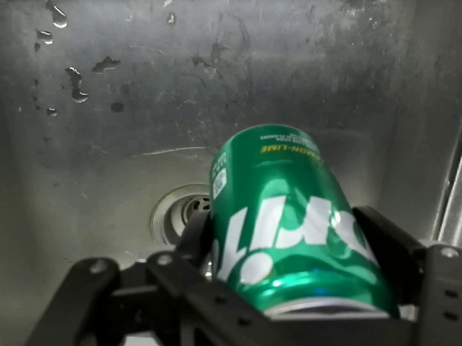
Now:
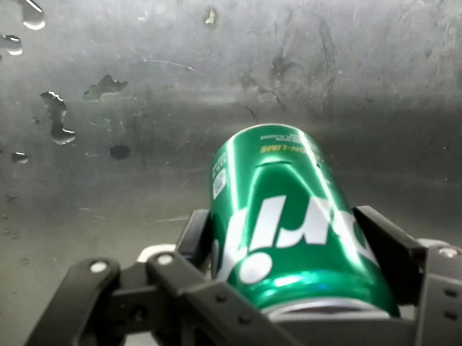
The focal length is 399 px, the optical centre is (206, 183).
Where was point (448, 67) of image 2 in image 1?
[320, 49]
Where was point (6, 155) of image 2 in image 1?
[43, 110]
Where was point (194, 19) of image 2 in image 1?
[161, 20]
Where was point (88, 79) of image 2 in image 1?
[95, 59]
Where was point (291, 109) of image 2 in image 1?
[226, 77]
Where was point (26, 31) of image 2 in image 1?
[55, 29]
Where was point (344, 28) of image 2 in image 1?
[254, 25]
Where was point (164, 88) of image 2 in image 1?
[144, 64]
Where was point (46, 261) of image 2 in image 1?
[70, 183]
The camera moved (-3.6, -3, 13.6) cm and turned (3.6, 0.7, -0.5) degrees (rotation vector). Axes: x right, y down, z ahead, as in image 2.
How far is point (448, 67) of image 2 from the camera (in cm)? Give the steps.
Same point in image 1: (320, 49)
Lens distortion: small
With the camera's turn undone = (320, 49) rotated by (-3.6, -0.7, 0.5) degrees = (314, 78)
Shift in x = 314 - 448 = -134 px
Pixels from centre = 314 - 206 = 108 px
Depth = (focal length · move right - pixels from centre · move ahead) / shift = (399 · (-3.6) - 108 · 13.6) / (-134) = (-1436.4 - 1468.8) / (-134) = -2905.2 / (-134) = 21.7 cm
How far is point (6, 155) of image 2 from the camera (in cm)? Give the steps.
Same point in image 1: (43, 110)
Lens distortion: small
With the camera's turn undone = (43, 110) rotated by (-3.6, -0.7, 0.5) degrees = (39, 134)
Shift in x = 39 - 6 = 33 px
Pixels from centre = 39 - 206 = -167 px
Depth = (focal length · move right - pixels from centre · move ahead) / shift = (399 · (-3.6) - (-167) · 13.6) / 33 = (-1436.4 - (-2271.2)) / 33 = 834.8 / 33 = 25.3 cm
